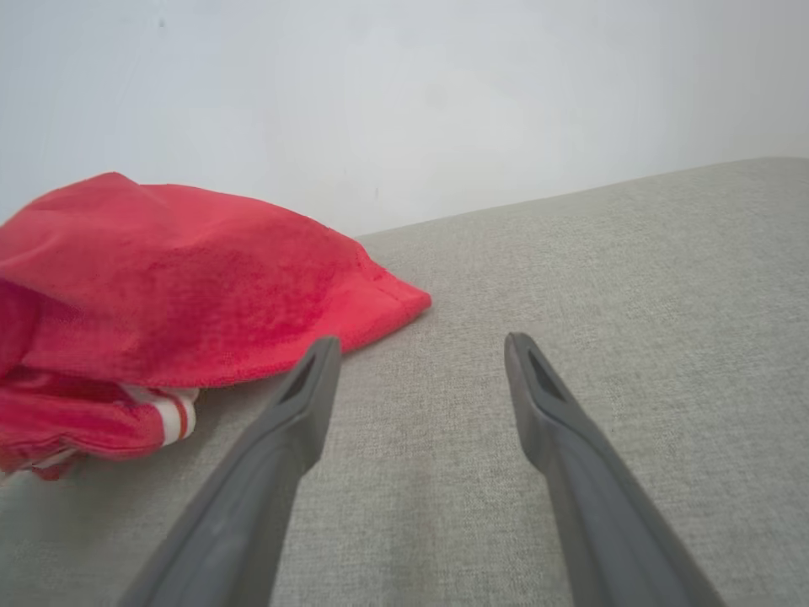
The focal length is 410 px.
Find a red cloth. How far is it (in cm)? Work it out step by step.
Location: (153, 287)
Opposite edges: (57, 190), (183, 437)
Apparent size = sqrt((183 - 57)**2 + (437 - 190)**2) = 277 px
Real size ~ 14.2 cm
Depth = focal length * real size / apparent size = 410 * 14.2 / 277 = 21.0 cm
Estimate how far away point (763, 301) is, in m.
0.219
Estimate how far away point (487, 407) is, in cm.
20.0
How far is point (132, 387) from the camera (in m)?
0.207
